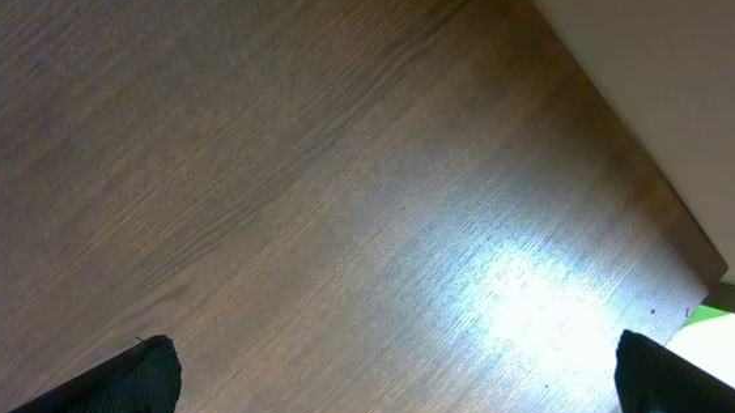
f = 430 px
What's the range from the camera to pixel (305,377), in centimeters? approximately 35.1 cm
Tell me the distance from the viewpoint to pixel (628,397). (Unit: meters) approximately 0.081 m
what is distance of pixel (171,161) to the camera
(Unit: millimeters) approximately 320 mm
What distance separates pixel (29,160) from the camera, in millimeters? approximately 301 mm
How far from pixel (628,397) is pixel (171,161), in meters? approximately 0.317 m
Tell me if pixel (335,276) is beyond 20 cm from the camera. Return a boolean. true
